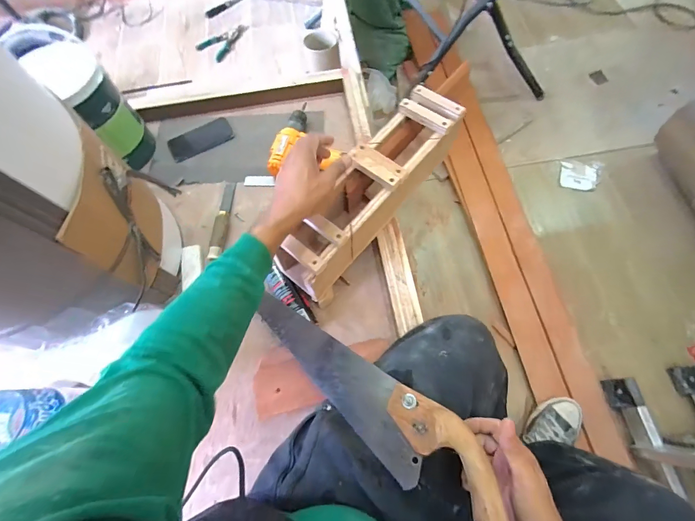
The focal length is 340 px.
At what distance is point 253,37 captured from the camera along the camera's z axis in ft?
4.56

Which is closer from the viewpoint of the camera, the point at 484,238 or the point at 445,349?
the point at 445,349

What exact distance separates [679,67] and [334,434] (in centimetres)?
177.6

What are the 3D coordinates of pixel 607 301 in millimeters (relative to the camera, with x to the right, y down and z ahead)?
(749, 118, 967)

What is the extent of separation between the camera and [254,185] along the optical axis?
0.78 m

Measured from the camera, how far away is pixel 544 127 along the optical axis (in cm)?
120.8

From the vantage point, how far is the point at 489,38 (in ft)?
4.01

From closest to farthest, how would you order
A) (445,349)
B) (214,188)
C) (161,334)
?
(161,334)
(445,349)
(214,188)

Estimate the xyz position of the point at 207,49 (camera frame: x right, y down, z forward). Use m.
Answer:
(-0.582, -0.874, 1.391)

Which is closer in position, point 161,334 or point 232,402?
point 161,334

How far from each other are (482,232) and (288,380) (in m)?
0.74

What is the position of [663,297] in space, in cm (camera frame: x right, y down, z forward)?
(90.1, 10.6, 95.7)

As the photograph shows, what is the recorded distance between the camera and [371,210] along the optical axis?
0.56 metres

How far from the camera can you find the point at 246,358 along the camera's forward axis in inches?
24.62

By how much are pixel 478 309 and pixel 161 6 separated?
5.906 ft

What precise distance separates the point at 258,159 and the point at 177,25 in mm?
1077

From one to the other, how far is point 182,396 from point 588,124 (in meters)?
1.49

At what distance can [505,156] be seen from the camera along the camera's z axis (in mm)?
1165

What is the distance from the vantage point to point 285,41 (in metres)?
1.38

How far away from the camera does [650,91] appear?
4.010ft

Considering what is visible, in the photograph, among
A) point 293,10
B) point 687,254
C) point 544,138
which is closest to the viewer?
point 687,254

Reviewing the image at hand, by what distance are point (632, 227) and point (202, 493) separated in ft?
4.24

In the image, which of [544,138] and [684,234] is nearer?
[684,234]
